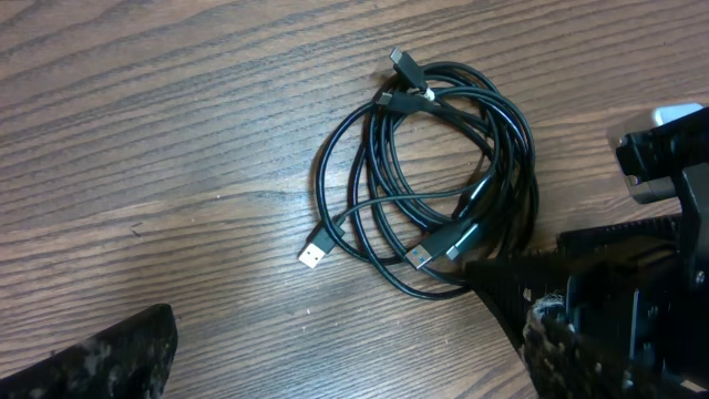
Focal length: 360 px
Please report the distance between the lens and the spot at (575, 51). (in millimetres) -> 292 millimetres
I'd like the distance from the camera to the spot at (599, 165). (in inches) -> 11.5 inches
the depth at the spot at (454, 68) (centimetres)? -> 25.1 centimetres
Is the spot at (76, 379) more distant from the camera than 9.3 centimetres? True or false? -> false
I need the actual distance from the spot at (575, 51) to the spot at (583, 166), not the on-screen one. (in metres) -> 0.095 metres
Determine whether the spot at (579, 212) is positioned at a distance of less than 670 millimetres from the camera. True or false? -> true
